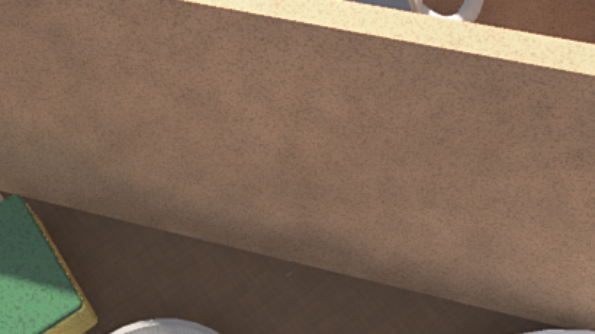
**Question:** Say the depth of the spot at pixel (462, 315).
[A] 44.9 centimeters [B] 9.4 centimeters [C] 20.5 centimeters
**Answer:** [A] 44.9 centimeters

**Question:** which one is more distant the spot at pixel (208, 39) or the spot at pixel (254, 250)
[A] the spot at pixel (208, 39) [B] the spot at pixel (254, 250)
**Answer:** [B] the spot at pixel (254, 250)

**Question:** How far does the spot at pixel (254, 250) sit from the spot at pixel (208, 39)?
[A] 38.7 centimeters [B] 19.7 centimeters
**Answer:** [B] 19.7 centimeters

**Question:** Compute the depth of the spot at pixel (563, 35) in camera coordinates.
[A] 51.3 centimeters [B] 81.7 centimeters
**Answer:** [A] 51.3 centimeters

